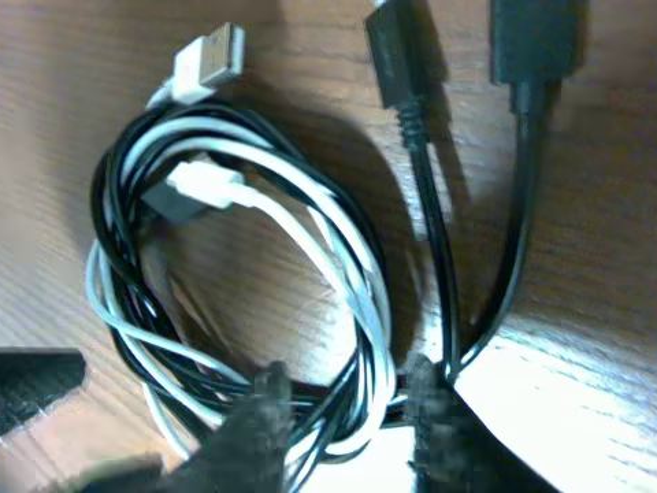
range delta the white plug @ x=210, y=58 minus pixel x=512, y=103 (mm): 30
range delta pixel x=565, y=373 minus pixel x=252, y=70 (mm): -23
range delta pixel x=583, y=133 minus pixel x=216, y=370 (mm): -67
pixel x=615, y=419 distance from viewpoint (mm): 96
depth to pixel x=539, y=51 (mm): 81
